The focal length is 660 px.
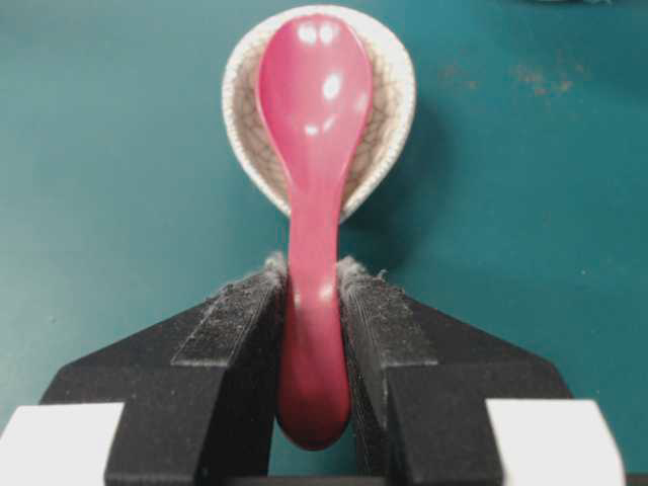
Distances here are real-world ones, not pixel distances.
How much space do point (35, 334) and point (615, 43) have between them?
0.822 ft

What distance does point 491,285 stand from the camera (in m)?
0.21

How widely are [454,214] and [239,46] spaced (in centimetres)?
9.7

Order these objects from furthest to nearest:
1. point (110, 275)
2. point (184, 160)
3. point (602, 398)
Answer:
point (184, 160)
point (110, 275)
point (602, 398)

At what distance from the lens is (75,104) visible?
0.27 metres

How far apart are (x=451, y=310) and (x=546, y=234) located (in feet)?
0.15

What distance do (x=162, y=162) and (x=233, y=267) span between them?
0.184 ft

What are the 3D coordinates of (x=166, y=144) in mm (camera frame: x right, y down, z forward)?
(-58, -41, 251)

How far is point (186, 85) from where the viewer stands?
0.27 meters

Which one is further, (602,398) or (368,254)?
(368,254)

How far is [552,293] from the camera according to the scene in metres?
0.21

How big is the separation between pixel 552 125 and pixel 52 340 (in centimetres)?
19.3

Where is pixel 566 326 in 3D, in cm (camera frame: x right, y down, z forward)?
(7.6, 2.3, 20.2)

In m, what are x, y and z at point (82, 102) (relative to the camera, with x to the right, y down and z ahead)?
(-0.096, -0.060, 0.265)

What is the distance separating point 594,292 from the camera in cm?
20.8

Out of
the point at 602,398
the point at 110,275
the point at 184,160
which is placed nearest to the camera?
the point at 602,398

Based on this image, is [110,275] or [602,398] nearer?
[602,398]

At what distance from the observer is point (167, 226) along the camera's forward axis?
0.23 meters

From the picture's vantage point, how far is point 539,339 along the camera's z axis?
7.87 inches

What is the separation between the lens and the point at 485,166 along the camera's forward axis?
239 mm

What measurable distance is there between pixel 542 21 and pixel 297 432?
0.22m

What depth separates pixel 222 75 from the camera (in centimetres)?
27.1

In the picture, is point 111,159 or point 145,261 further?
point 111,159
